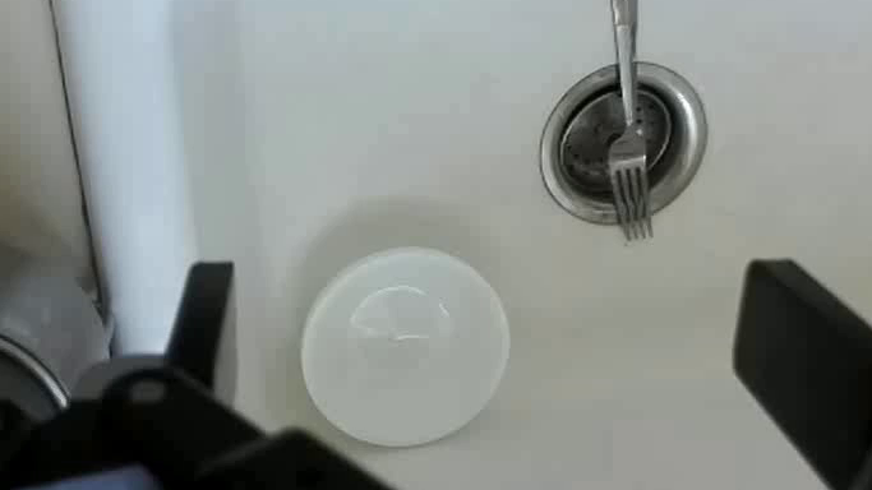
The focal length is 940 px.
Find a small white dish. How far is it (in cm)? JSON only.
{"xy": [406, 346], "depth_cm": 62.5}
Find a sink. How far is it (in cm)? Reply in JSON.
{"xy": [115, 45], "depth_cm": 36.4}
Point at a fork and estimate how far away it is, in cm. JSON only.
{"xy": [624, 75], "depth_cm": 61.3}
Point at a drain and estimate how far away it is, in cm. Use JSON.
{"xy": [690, 158], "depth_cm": 63.8}
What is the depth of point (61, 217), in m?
0.407
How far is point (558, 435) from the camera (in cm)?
66.2
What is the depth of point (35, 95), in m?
0.390
